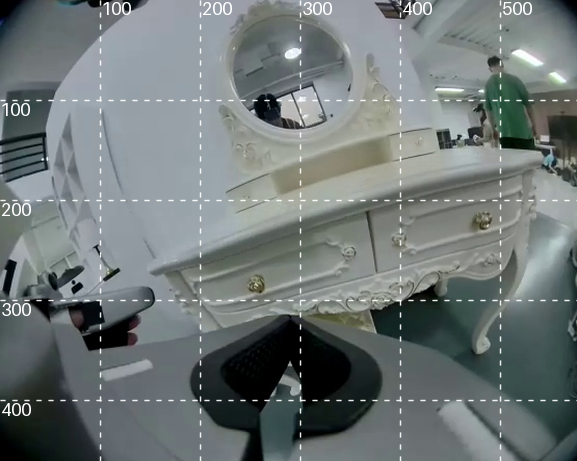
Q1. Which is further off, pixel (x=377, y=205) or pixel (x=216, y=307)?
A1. pixel (x=216, y=307)

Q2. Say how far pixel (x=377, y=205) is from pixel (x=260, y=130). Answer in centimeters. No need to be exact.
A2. 49

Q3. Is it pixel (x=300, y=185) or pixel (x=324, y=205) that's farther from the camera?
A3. pixel (x=300, y=185)

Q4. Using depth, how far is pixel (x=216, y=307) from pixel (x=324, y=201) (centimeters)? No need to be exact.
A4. 29

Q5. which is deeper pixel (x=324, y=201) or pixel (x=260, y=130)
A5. pixel (x=260, y=130)

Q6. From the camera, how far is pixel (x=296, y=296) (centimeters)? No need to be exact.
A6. 27

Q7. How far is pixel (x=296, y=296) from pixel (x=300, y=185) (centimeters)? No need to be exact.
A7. 35

